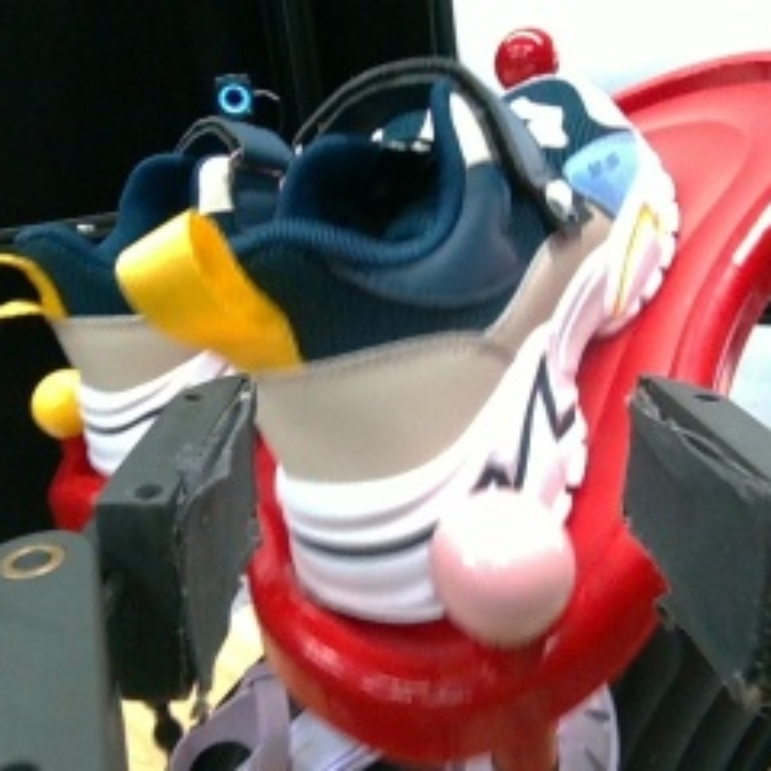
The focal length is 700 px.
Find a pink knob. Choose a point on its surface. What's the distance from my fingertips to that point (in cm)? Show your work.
Where the fingertips would meet: at (435, 425), depth ≈ 11.2 cm
Pink knob: at (502, 567), depth ≈ 13.8 cm
Forward = object depth − fingertip depth = 13.8 − 11.2 = 2.6 cm
Right of the fingertips ≈ 1.5 cm
Down from the fingertips ≈ 3.0 cm
Total distance = √(forward² + right² + down²) = √(2.6² + 1.5² + 3.0²) = 4.2 cm
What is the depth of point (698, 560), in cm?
8.3
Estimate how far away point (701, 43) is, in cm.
140.3
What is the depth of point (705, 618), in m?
0.082
